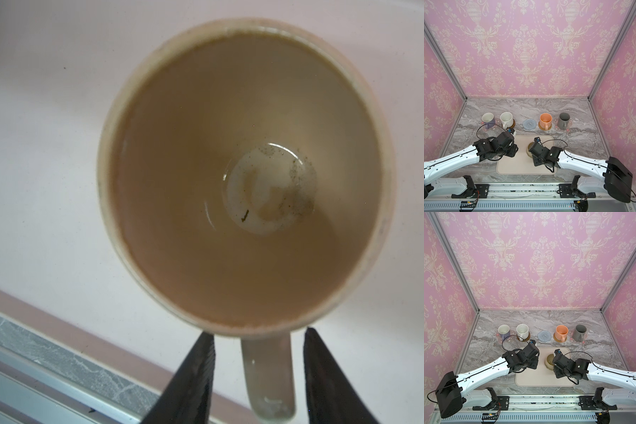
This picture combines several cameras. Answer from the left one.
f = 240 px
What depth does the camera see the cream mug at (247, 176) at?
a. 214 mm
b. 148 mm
b
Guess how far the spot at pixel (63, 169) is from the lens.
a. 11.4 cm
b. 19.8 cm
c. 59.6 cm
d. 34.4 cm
b
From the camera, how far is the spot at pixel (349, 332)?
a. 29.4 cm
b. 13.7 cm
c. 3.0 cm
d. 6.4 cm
b
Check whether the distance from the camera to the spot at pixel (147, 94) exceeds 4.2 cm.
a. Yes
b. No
a
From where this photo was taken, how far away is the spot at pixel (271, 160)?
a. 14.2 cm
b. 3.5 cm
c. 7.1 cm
a
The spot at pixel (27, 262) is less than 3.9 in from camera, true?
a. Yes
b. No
b
